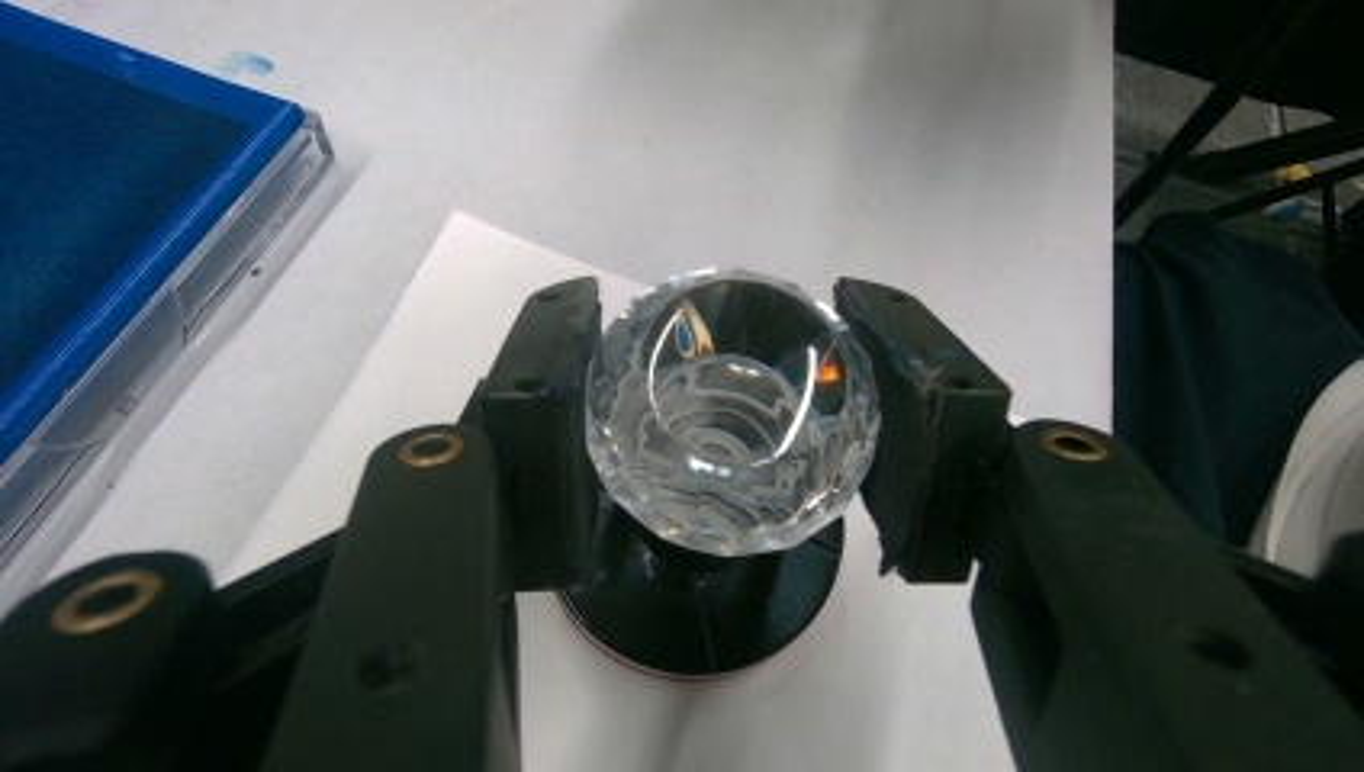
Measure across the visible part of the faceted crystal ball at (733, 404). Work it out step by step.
Physical size ≈ 3.6 cm
Opposite edges: (733, 271), (733, 554)
Size in pixels = 554 − 271 = 283 px
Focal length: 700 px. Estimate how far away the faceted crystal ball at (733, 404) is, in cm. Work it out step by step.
Distance from the camera = focal length × physical size / size in pixels = 700 × 3.6 / 283 = 8.9 cm
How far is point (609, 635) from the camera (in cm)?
10.6
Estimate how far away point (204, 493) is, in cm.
12.9
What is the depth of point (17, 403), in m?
0.12
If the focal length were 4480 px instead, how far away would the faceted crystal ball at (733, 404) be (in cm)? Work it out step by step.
Distance from the camera = focal length × physical size / size in pixels = 4480 × 3.6 / 283 = 57.0 cm
